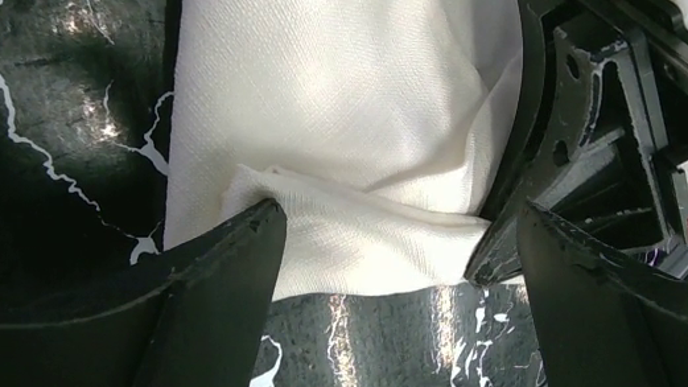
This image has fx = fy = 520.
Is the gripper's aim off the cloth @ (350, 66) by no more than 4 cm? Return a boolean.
true
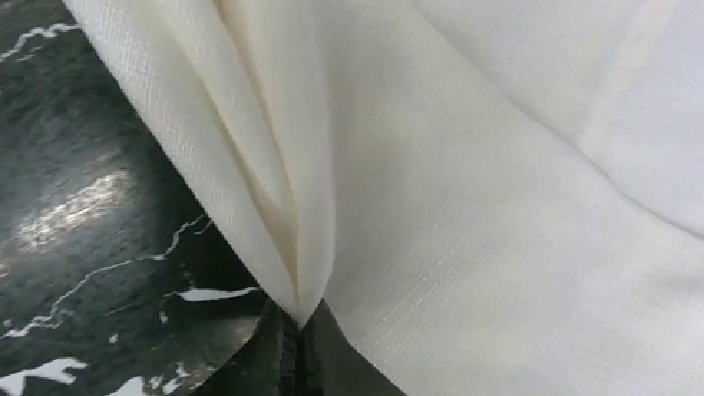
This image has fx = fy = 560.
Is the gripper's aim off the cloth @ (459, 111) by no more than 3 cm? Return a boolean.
false
